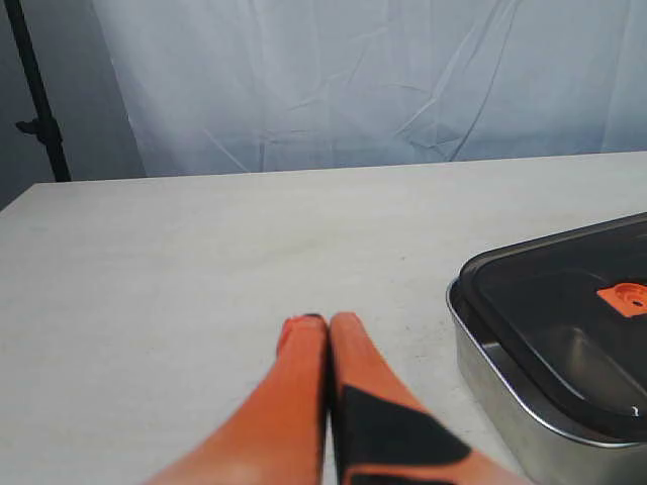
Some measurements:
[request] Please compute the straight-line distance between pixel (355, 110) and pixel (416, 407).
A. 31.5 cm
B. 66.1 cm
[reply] B
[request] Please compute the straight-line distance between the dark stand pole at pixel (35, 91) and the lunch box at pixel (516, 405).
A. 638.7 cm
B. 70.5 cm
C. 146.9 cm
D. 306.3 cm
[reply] B
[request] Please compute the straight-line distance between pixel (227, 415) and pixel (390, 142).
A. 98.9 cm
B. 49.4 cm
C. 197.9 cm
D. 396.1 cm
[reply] B
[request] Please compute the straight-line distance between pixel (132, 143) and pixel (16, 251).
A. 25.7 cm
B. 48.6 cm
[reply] A
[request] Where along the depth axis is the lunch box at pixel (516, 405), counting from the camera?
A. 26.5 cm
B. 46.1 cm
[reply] A
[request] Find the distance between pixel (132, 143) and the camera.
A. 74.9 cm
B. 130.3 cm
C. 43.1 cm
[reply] A
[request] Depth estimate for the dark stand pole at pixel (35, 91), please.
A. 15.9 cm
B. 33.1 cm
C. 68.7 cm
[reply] C
